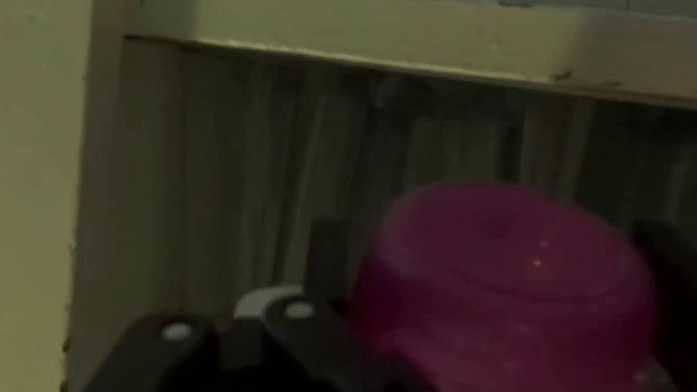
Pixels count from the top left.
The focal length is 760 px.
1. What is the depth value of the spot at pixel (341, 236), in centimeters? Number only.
15.1
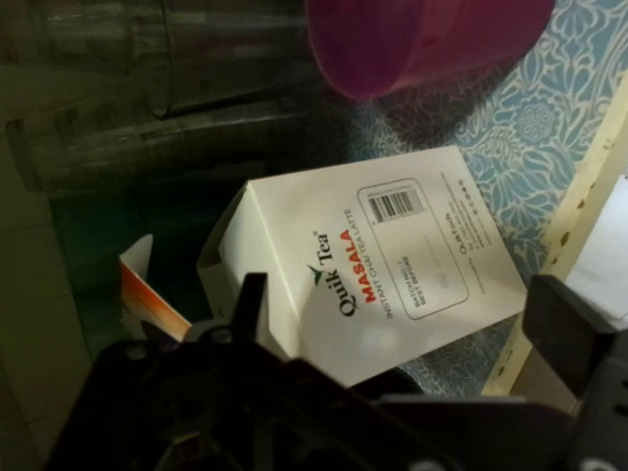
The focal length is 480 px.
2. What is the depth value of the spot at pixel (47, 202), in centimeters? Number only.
39.7
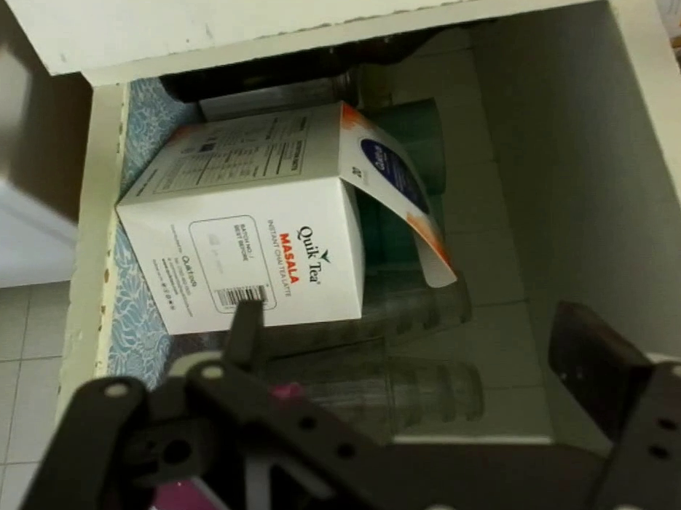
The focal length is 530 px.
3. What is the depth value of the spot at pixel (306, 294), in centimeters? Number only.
31.7
